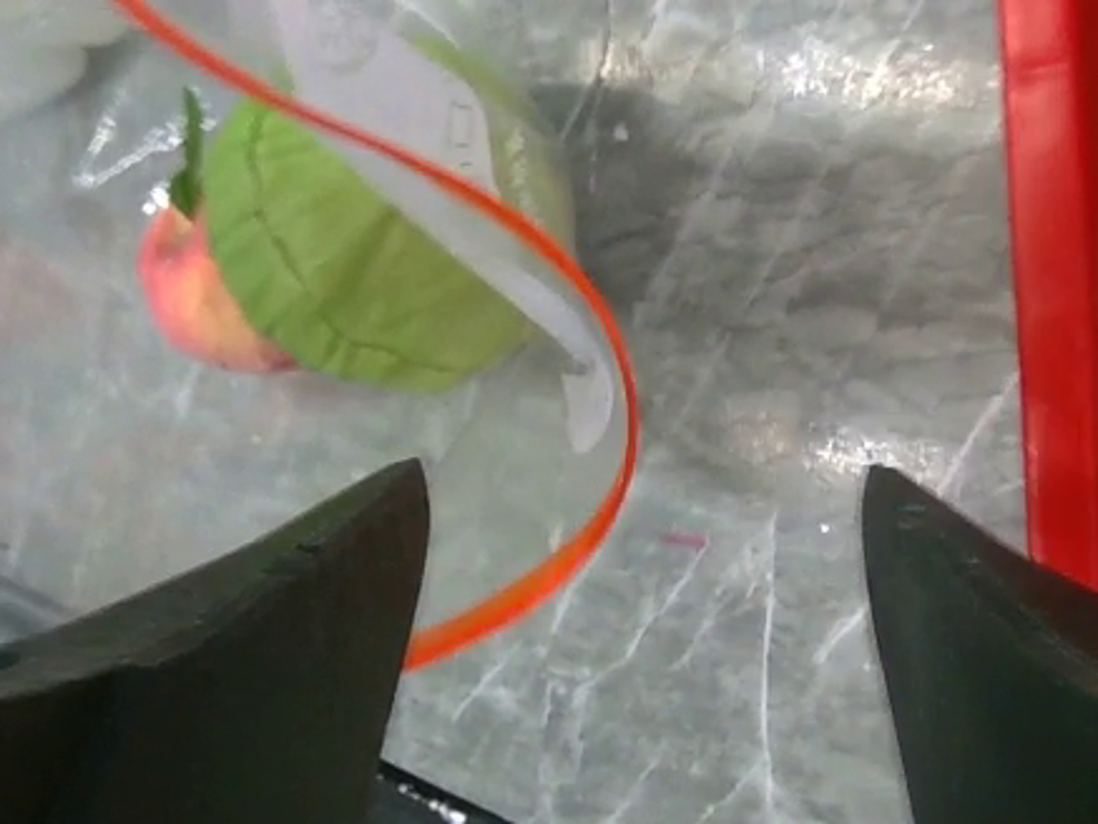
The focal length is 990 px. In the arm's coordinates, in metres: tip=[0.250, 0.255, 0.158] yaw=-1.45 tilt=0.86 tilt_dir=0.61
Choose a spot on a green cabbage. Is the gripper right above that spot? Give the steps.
Green cabbage: at (342, 247)
Spot straight below the gripper: (913, 370)
Offset right in the image ≈ -0.108 m
Offset up in the image ≈ 0.035 m
Image right, in the arm's axes = (cos(yaw), sin(yaw)) = (cos(-1.45), sin(-1.45)) = (0.121, -0.993)
Image up, in the arm's axes = (-sin(yaw), cos(yaw)) = (0.993, 0.121)
Move = offset right × image right + offset up × image up = -0.108 × (0.121, -0.993) + 0.035 × (0.993, 0.121) = (0.022, 0.111) m
New position = tip + move = (0.250, 0.255) + (0.022, 0.111) = (0.272, 0.366) m
Length of the move = √(0.022² + 0.111²) = 0.113 m
Lined up (within 0.02 m)? 0.113 ≥ 0.02, so no
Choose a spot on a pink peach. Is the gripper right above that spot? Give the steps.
Pink peach: at (179, 285)
Spot straight below the gripper: (913, 370)
Offset right in the image ≈ -0.195 m
Offset up in the image ≈ 0.023 m
Image right, in the arm's axes = (cos(yaw), sin(yaw)) = (cos(-1.45), sin(-1.45)) = (0.121, -0.993)
Image up, in the arm's axes = (-sin(yaw), cos(yaw)) = (0.993, 0.121)
Move = offset right × image right + offset up × image up = -0.195 × (0.121, -0.993) + 0.023 × (0.993, 0.121) = (-0.001, 0.196) m
New position = tip + move = (0.250, 0.255) + (-0.001, 0.196) = (0.249, 0.451) m
Length of the move = √((-0.001)² + 0.196²) = 0.196 m
Lined up (within 0.02 m)? 0.196 ≥ 0.02, so no
